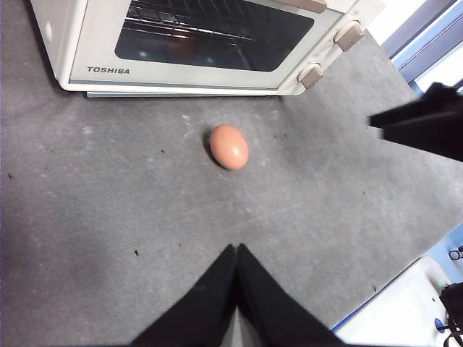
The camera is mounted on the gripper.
Prompt: Does a 3.4 cm opening suffice to grasp the egg across its width? (yes/no)
Response: no

Prompt: At what distance from the camera does the egg appear? Report lengths in centimeters. Reply in plain English.
Response: The egg lies at roughly 39.4 cm from the camera.

